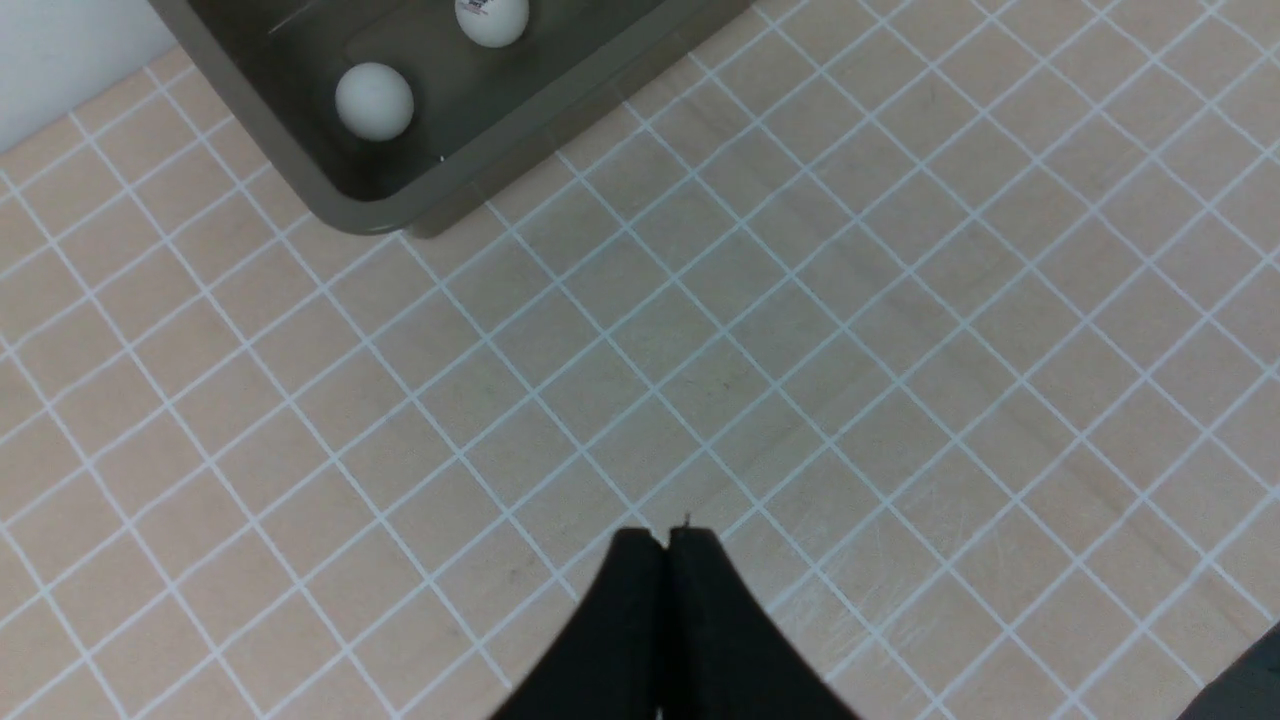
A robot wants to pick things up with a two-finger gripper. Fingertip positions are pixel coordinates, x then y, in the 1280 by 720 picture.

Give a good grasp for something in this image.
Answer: [[324, 120], [442, 108]]

